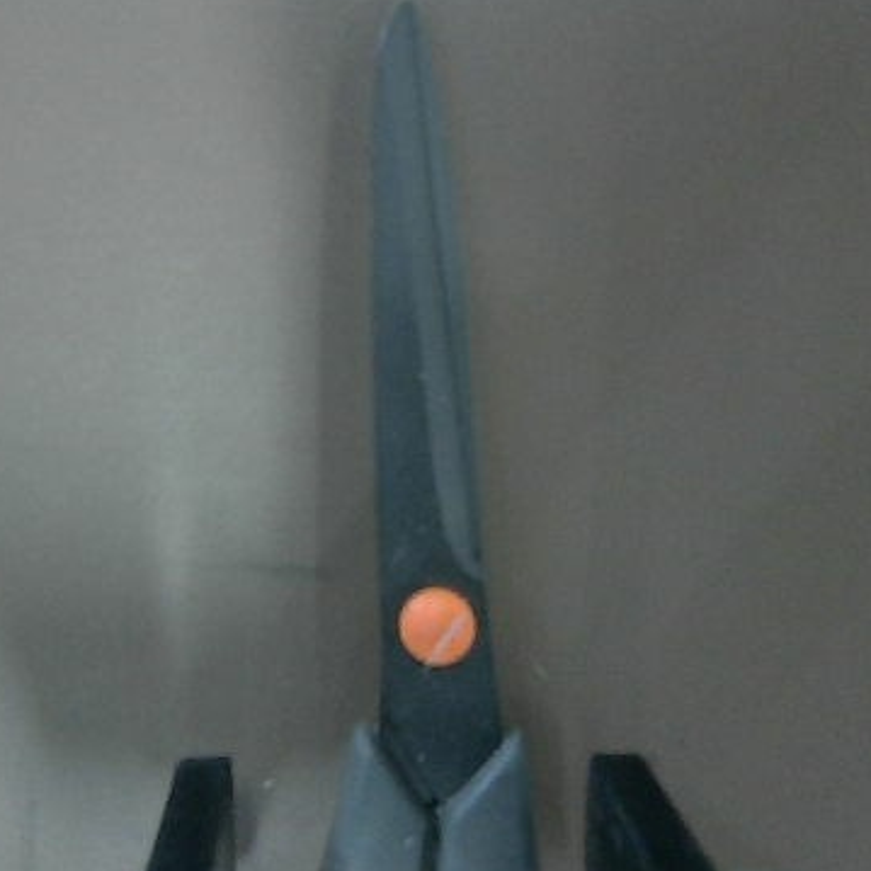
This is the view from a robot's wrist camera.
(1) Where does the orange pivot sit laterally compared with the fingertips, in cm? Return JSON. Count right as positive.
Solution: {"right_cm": 0.3}
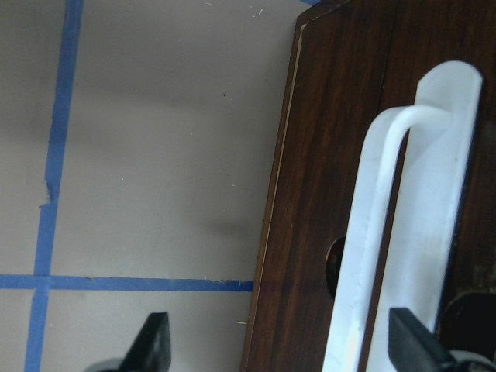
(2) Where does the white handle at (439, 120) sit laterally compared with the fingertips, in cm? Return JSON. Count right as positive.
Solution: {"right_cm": 6.2}
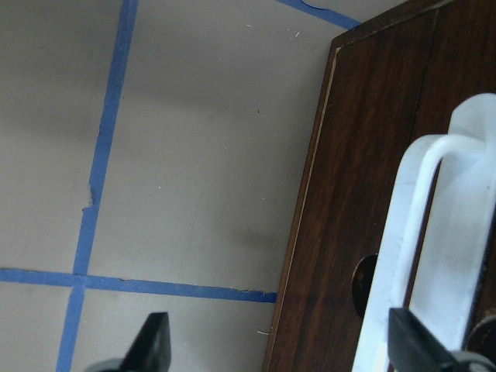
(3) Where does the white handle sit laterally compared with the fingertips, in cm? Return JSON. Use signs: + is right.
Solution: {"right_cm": 7.7}
